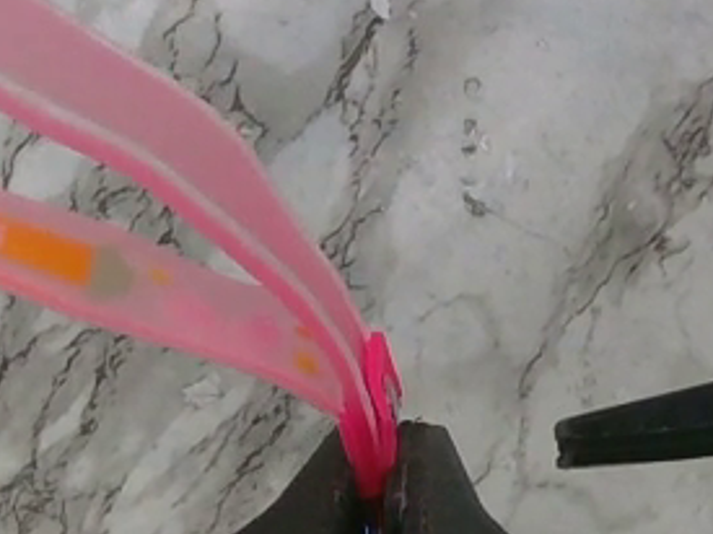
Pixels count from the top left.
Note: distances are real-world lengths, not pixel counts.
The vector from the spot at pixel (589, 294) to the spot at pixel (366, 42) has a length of 10.8 cm.
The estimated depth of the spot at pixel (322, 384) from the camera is 11.8 cm.
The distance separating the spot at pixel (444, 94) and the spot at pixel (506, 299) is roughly 6.6 cm.
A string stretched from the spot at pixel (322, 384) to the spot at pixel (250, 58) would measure 18.5 cm.
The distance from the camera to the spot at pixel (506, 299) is 31.8 cm.
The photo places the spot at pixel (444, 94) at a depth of 30.9 cm.
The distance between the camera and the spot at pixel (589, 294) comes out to 32.9 cm.
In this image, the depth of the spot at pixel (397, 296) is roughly 30.5 cm.
